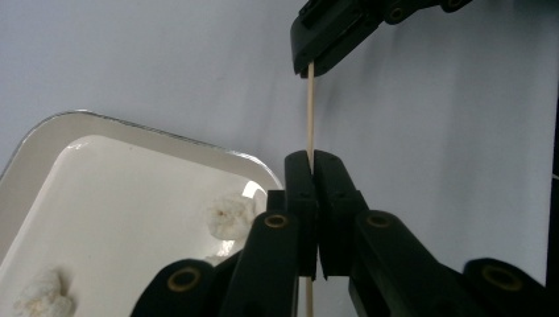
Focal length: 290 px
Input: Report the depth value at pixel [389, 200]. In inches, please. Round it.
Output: That's 6 inches.
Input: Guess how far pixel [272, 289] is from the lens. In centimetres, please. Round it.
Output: Its depth is about 5 centimetres.
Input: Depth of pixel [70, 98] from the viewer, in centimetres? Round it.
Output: It's about 18 centimetres away.
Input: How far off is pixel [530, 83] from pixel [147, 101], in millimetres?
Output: It comes to 225 millimetres.
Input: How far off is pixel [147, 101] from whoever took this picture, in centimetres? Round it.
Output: Around 18 centimetres.
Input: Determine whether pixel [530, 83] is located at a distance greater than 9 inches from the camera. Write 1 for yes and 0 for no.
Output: 0
